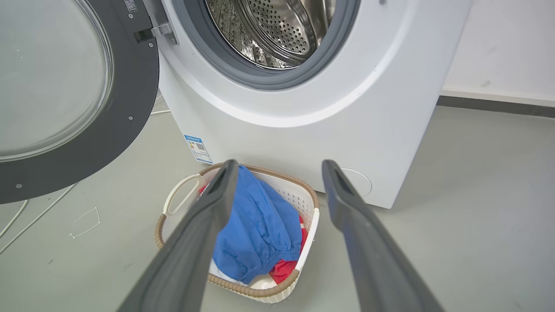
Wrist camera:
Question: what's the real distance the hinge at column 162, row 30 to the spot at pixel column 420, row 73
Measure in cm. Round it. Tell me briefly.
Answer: That's roughly 48cm.

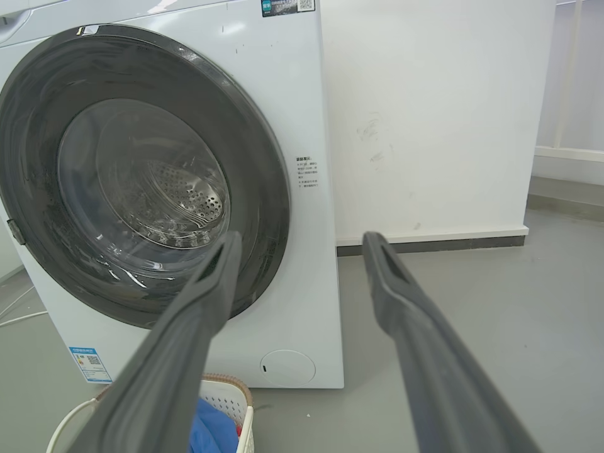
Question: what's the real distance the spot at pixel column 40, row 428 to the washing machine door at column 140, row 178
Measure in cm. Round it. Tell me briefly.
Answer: That's roughly 63cm.

